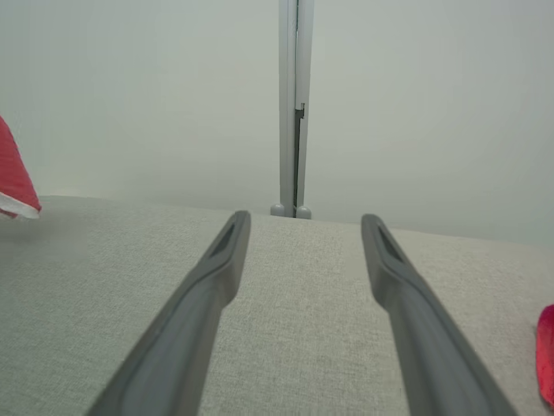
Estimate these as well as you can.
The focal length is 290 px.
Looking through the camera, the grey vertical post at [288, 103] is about sixty-four centimetres away.
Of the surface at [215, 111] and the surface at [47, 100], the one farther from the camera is the surface at [47, 100].
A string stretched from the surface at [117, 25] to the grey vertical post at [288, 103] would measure forty-three centimetres.
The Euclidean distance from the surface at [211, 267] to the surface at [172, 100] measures seventy-two centimetres.
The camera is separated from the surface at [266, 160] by seventy-one centimetres.
